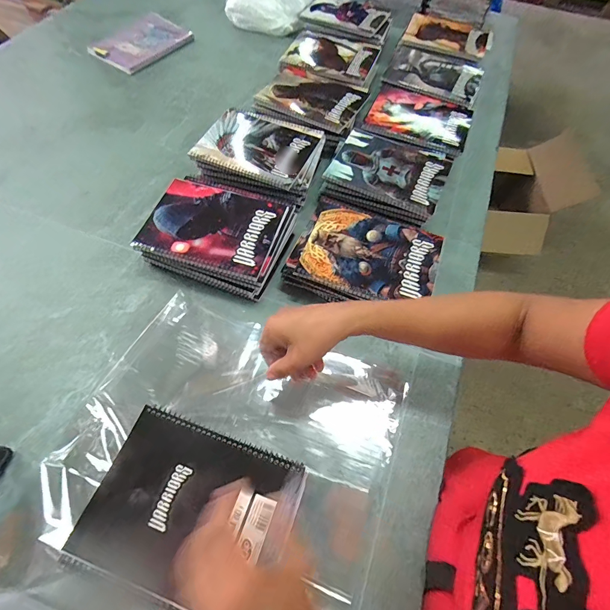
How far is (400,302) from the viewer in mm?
352

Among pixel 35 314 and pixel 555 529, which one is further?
pixel 35 314

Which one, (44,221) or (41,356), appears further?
(44,221)

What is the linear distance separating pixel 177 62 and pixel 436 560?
1.112 metres

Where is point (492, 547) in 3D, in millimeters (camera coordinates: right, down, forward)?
(134, 173, 251)

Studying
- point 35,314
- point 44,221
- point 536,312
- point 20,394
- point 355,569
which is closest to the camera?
point 536,312

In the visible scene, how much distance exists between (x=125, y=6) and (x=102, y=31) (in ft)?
0.353

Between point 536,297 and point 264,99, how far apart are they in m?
0.620

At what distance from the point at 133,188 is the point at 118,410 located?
0.414 m

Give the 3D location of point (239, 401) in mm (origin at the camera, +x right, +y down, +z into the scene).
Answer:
(-89, 131, 479)

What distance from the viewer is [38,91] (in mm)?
803

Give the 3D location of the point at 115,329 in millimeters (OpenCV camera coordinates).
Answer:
(-280, 36, 523)

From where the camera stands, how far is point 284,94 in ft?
2.300

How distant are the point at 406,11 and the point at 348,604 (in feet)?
4.162

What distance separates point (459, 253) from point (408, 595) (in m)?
0.495

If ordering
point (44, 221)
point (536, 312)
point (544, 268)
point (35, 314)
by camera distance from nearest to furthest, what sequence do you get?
point (536, 312) < point (35, 314) < point (44, 221) < point (544, 268)

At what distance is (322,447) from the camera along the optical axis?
46.1cm

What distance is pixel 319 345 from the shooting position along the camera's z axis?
0.347 metres

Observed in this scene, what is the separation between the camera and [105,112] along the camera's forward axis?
0.774m

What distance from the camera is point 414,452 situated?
45.2 cm

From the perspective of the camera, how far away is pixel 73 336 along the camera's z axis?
0.516 meters

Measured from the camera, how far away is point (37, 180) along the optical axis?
25.98 inches

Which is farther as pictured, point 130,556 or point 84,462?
point 84,462
